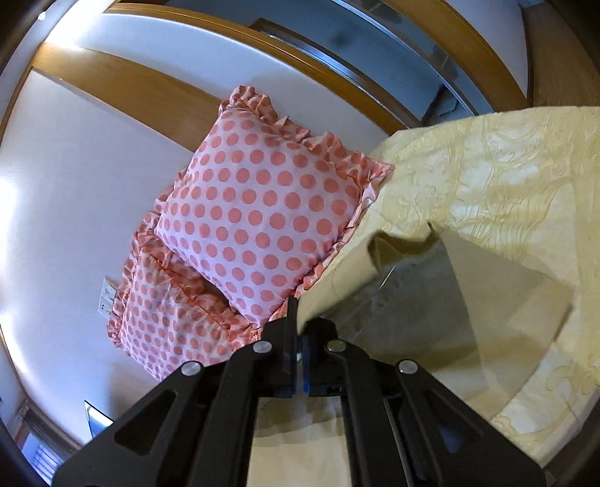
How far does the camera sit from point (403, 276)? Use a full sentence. In camera coordinates, point (403, 276) has a depth of 9 inches.
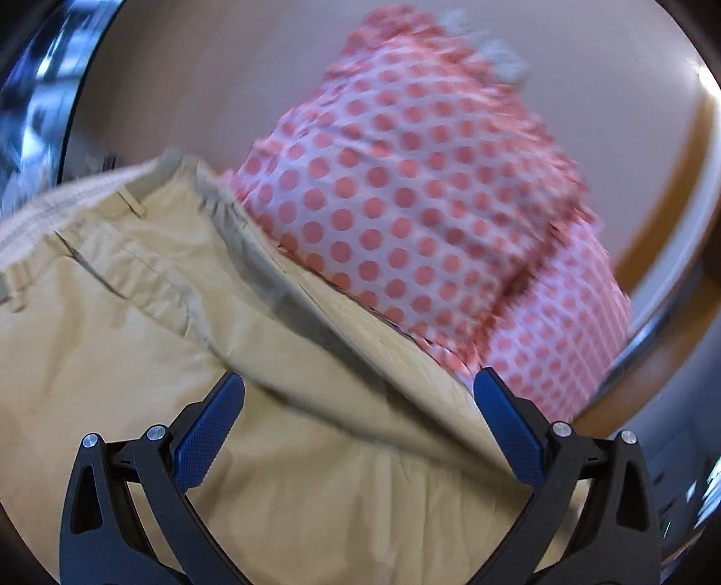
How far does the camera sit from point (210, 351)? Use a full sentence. In camera coordinates, point (210, 351) has a depth of 8 inches.
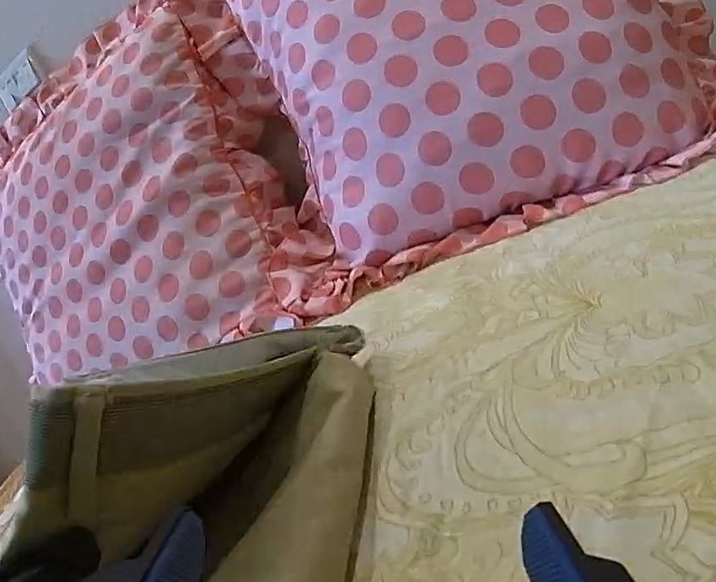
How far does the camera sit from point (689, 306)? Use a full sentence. In camera coordinates, point (689, 306) has a depth of 8 inches.
